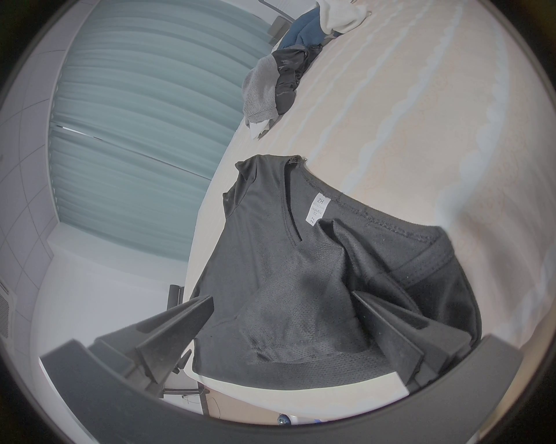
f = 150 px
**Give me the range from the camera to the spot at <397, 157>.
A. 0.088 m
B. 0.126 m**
A. 0.088 m

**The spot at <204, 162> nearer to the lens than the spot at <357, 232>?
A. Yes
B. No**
B. No

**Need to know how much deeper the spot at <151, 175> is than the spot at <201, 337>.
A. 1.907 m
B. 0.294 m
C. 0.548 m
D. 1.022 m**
D. 1.022 m

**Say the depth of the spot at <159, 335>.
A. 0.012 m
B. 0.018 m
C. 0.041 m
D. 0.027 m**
C. 0.041 m

